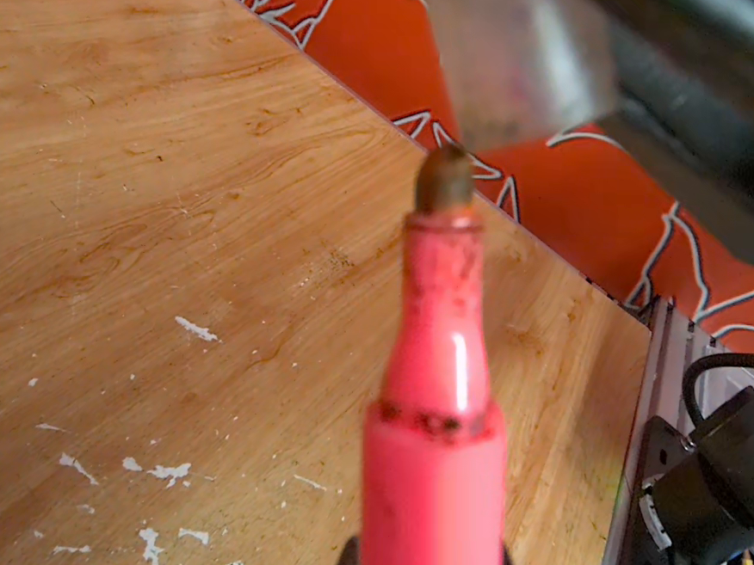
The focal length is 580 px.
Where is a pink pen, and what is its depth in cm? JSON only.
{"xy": [433, 506], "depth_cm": 5.5}
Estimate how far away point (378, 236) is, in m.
0.522
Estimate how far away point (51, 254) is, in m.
0.357
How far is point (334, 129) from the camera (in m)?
0.622
